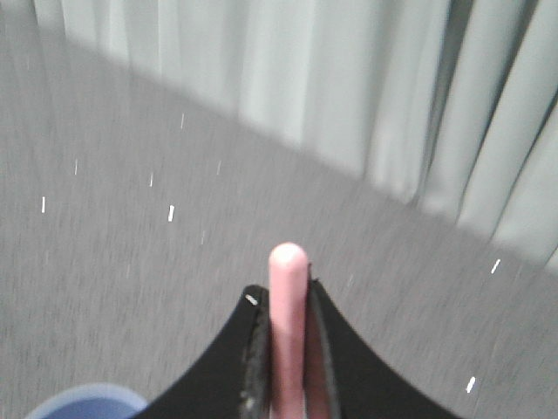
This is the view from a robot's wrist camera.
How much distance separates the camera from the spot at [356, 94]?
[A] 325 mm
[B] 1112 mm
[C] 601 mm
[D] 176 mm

C

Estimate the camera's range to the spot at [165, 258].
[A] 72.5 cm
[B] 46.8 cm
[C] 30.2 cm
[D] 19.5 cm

B

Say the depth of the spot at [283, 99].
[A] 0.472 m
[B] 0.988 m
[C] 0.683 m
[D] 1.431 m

C

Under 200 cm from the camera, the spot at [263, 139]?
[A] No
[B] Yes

B

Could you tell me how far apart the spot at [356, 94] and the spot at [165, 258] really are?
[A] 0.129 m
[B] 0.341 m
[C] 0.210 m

B

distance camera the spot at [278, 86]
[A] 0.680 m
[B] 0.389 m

A

